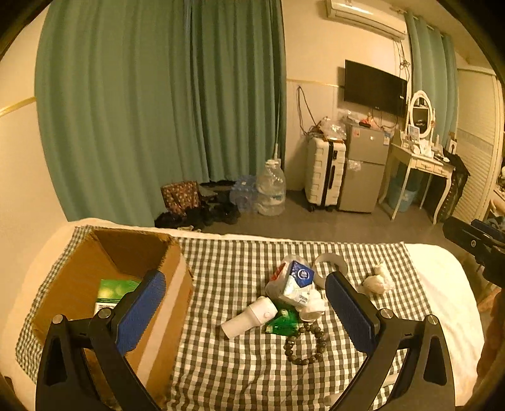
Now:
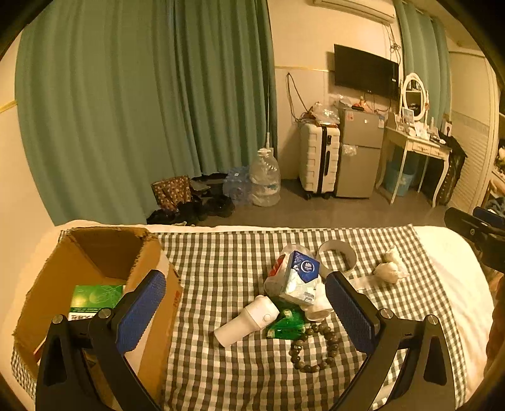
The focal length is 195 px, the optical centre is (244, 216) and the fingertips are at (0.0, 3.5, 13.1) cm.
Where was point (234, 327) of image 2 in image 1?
[238, 321]
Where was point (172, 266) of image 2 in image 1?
[187, 268]
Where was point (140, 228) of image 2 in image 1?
[164, 233]
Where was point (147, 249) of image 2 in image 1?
[170, 252]
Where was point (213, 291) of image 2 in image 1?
[221, 291]
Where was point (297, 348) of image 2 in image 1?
[291, 343]
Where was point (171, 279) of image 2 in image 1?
[186, 279]
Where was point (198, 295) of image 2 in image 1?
[208, 294]
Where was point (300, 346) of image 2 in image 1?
[294, 341]
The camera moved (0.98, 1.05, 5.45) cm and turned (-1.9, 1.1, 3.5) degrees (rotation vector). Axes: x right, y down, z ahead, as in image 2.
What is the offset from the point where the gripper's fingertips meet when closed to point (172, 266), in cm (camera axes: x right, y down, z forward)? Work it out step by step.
Same point in image 1: (187, 268)
Lens distortion: too large to triangulate
Depth by eye: about 28.4 cm
Right of the camera: about -11.4 cm
Down from the camera: about 7.9 cm
From the fingertips = (right, down, depth) - fingertips = (-11.4, 7.9, 28.4) - (0.0, 3.5, 13.1) = (-11.4, 4.4, 15.3) cm
If I closed now, would that point be between the fingertips? no
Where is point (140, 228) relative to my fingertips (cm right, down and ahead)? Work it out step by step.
Same point in image 1: (164, 233)
Lens distortion: too large to triangulate
Depth by eye: about 24.2 cm
Right of the camera: about -14.5 cm
Down from the camera: about 1.7 cm
From the fingertips = (right, down, depth) - fingertips = (-14.5, 1.7, 24.2) - (0.0, 3.5, 13.1) = (-14.5, -1.8, 11.1) cm
If I closed now, would that point be between the fingertips? no
